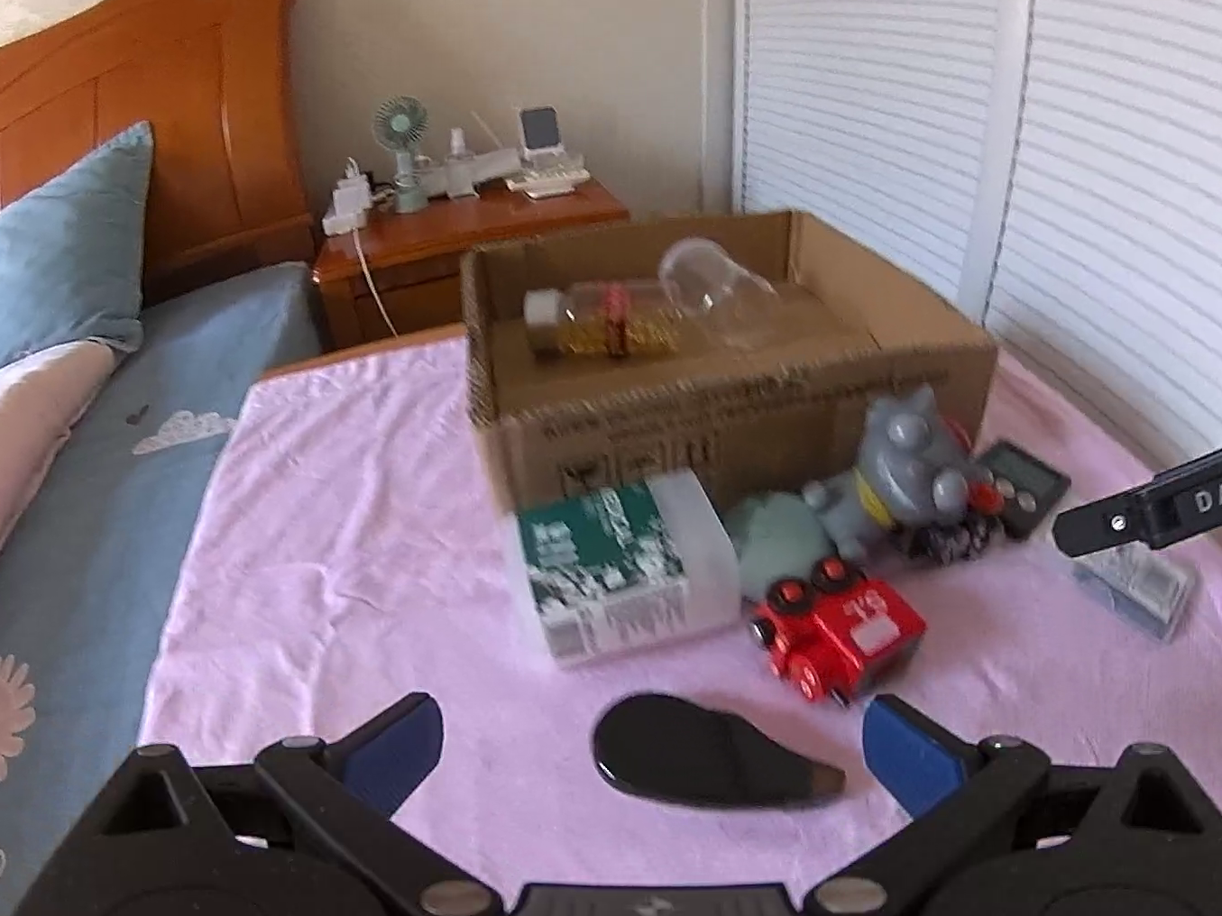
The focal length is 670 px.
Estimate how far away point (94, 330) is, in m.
0.645
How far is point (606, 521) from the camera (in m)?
0.258
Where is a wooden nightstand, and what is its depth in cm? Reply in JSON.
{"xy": [473, 225], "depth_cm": 88.9}
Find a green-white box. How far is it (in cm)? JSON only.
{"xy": [617, 559], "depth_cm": 24.4}
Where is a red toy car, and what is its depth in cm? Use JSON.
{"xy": [838, 627], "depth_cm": 23.5}
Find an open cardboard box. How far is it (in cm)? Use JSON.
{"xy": [752, 442], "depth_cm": 28.8}
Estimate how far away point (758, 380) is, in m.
0.269
